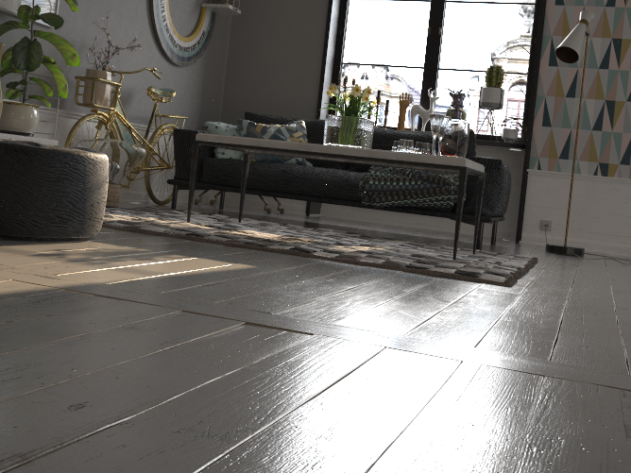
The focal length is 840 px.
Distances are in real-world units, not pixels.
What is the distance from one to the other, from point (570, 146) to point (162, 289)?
5.14 meters

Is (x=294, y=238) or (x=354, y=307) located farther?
(x=294, y=238)

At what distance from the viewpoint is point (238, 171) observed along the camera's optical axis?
5700 mm

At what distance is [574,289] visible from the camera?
3.49m

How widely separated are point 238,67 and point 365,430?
21.8 ft

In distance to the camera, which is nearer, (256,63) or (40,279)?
(40,279)

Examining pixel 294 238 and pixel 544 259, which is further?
pixel 544 259

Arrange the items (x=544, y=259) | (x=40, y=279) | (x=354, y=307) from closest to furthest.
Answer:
(x=40, y=279) < (x=354, y=307) < (x=544, y=259)

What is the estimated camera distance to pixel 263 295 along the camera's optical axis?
2299mm

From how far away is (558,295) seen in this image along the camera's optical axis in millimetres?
3131

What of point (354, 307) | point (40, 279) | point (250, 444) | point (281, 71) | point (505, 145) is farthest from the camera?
point (281, 71)

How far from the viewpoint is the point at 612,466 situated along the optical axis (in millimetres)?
1126

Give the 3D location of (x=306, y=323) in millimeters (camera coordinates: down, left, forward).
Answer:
(197, 21, 1937)

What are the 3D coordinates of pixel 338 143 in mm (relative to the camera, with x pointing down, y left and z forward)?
(-501, -124, 4454)

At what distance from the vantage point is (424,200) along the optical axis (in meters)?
5.24

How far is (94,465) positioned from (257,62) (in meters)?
6.80

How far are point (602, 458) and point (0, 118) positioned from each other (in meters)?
4.13

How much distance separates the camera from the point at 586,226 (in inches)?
261

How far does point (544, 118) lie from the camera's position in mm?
6706

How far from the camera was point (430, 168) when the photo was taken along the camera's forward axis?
4.60 metres

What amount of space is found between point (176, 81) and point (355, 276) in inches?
164

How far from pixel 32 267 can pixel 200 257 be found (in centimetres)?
85

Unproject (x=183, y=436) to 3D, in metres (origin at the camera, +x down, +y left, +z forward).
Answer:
(0.24, 0.16, 1.05)
